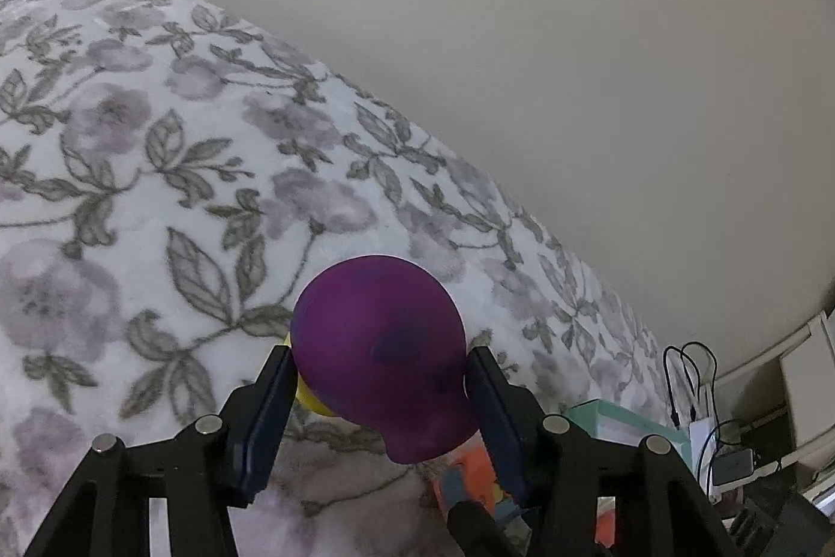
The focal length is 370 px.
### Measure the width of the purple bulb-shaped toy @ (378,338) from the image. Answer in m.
Around 0.051 m

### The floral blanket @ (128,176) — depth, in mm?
Around 166 mm

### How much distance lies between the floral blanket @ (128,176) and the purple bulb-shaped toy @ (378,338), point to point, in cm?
Around 16.8 cm

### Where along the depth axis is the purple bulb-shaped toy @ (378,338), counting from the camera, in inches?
Around 3.9 in

